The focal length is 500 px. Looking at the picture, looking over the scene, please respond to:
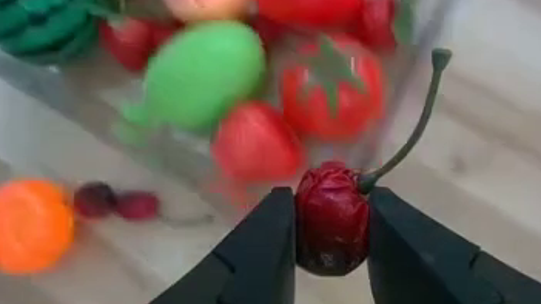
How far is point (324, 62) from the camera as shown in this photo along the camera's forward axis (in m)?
0.246

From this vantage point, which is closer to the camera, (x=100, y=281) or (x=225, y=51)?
(x=225, y=51)

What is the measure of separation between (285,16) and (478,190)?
0.142m

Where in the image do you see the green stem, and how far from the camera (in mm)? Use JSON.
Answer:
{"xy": [421, 122], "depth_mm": 283}

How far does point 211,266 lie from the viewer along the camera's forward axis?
0.071 m

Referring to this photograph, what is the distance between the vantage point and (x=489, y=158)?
0.903ft

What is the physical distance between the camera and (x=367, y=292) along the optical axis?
0.276 meters

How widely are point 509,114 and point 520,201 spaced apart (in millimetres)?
48

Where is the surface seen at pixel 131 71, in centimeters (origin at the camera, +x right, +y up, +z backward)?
(-8.1, 4.7, -29.6)

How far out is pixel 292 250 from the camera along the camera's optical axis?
8.7cm

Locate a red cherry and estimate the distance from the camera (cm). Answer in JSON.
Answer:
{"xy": [330, 218], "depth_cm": 10.2}

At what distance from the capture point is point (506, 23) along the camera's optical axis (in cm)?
28.3

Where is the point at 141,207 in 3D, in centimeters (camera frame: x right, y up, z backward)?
(-7.2, -3.1, -28.7)

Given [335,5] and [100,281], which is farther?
[100,281]

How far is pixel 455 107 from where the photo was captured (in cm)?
28.2

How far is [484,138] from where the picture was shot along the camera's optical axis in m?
0.277

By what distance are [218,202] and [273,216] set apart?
20.8cm

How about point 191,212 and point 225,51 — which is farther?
point 191,212

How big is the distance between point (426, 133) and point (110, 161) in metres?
0.187
